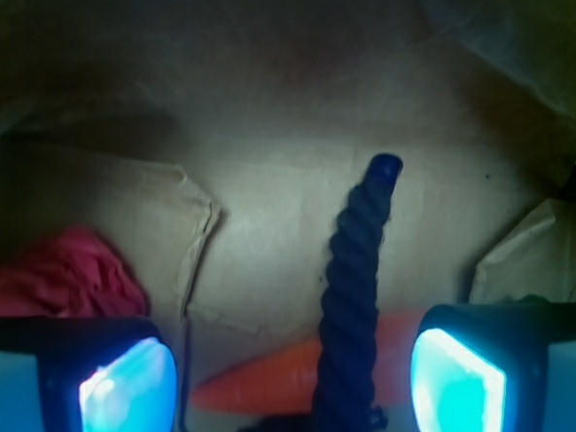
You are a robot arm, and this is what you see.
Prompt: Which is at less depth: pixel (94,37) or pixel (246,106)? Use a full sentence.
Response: When pixel (94,37) and pixel (246,106) are compared by distance to the camera, the closer is pixel (94,37).

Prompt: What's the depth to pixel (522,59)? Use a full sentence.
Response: In camera coordinates, pixel (522,59) has a depth of 8 cm.

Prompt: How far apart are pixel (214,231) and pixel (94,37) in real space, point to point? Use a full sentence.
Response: Pixel (214,231) and pixel (94,37) sit about 7 cm from each other.

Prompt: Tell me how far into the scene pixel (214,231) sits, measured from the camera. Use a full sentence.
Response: Pixel (214,231) is at a depth of 12 cm.

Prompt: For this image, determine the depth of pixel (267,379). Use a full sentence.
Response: The distance between the camera and pixel (267,379) comes out to 10 cm.

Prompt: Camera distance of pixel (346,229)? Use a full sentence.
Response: Pixel (346,229) sits 11 cm from the camera.

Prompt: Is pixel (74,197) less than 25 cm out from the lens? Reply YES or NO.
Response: YES.

